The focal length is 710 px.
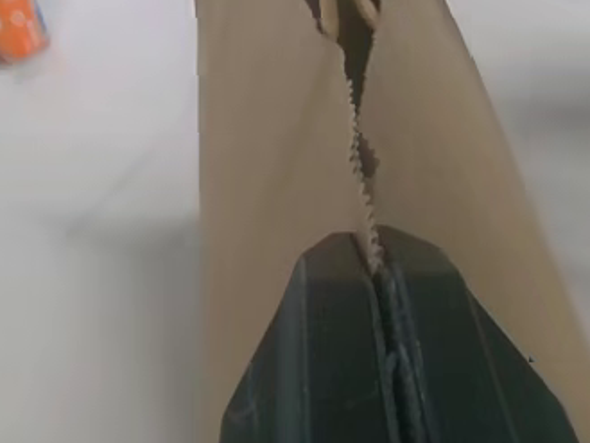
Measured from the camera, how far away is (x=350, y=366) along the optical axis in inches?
2.56

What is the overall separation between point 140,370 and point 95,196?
0.118 m

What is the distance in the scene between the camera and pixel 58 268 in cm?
29.3

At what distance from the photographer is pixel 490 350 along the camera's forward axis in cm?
6.7

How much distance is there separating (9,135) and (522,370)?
382mm

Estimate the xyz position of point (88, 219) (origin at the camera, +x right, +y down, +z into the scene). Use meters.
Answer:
(-0.091, -0.001, 0.319)

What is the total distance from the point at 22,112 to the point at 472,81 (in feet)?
1.145

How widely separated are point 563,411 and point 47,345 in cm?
22.6

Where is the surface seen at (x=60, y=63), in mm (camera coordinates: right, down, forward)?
(-154, -104, 470)

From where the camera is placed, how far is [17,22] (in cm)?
46.1

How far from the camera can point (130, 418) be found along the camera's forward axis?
8.88 inches

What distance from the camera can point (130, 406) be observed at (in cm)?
22.9

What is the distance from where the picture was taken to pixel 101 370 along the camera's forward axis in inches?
9.59

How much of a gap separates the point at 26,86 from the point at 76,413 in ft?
0.917

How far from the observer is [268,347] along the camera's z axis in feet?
0.228

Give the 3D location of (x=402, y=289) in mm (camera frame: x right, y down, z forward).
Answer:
(11, 7, 72)

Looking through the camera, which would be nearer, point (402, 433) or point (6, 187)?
point (402, 433)

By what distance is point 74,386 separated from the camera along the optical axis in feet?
0.785
